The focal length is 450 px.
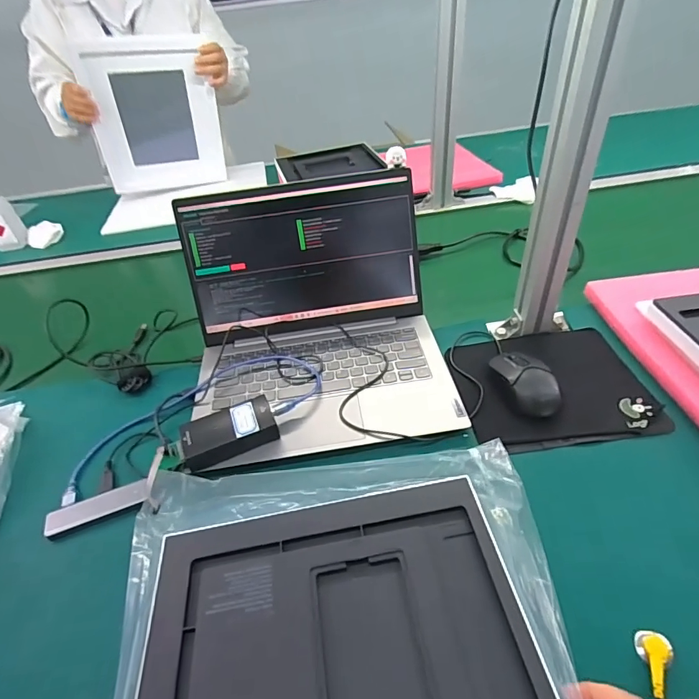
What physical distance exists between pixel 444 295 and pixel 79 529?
91.1 cm

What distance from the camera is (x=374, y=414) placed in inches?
20.47

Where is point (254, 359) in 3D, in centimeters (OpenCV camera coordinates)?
(-12.9, 1.3, 60.8)

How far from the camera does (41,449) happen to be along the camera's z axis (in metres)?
0.530

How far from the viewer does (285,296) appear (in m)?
0.631

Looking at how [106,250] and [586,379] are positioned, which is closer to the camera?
[586,379]

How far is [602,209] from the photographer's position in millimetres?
858

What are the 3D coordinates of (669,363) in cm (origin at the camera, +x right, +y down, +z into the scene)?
(38.1, 1.7, 53.2)

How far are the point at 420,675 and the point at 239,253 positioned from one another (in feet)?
1.657

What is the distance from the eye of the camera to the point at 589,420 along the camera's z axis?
1.655 ft

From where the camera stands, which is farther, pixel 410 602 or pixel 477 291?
pixel 477 291

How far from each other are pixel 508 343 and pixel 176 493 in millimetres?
450

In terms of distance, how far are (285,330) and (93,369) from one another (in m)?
0.276

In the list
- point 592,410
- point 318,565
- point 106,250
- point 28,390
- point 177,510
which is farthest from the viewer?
point 106,250

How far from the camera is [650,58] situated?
78.40 inches

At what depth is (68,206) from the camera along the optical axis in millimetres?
1112

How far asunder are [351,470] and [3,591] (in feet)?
1.145

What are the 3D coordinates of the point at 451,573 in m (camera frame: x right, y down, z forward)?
(0.087, 0.190, 0.378)

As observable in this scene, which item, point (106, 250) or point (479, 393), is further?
point (106, 250)

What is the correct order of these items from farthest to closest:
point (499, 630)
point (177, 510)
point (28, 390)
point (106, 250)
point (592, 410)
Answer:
point (106, 250), point (28, 390), point (592, 410), point (177, 510), point (499, 630)

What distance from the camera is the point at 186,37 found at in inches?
36.37

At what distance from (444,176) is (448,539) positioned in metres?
0.727

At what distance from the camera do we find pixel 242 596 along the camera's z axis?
380mm
